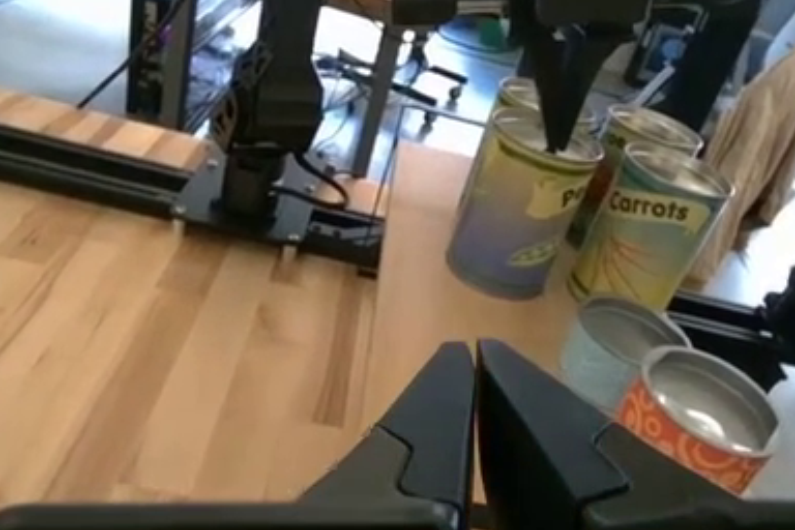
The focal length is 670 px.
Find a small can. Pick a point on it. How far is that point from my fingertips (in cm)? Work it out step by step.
Where the fingertips would meet: at (472, 371), depth: about 11.0 cm
Small can: at (531, 183), depth: about 38.7 cm
Ahead = object depth - fingertip depth = 38.7 - 11.0 = 27.7 cm
Right of the fingertips: about 5.9 cm
Down from the fingertips: about -6.0 cm
Straight-line distance = sqrt(ahead^2 + right^2 + down^2) = sqrt(27.7^2 + 5.9^2 + (-6.0)^2) = 28.9 cm
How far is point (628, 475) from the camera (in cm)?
6.3
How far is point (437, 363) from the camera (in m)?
0.095
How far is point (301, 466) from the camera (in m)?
0.453
